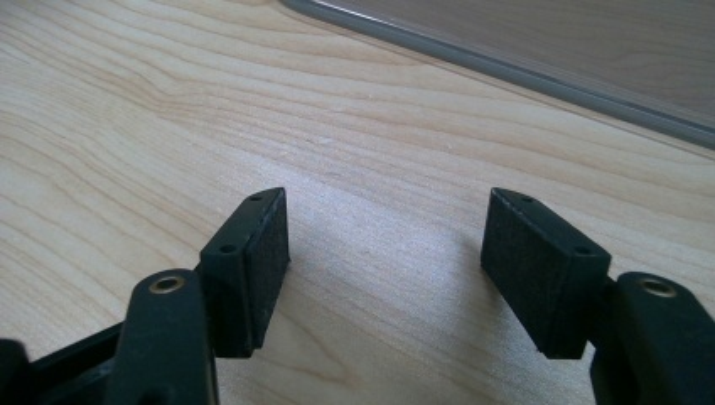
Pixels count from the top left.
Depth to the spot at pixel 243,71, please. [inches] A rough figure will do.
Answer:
6
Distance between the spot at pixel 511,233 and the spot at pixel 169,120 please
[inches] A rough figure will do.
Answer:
5
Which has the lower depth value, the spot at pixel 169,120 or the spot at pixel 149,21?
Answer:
spot at pixel 169,120
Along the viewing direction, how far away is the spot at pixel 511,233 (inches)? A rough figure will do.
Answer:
3
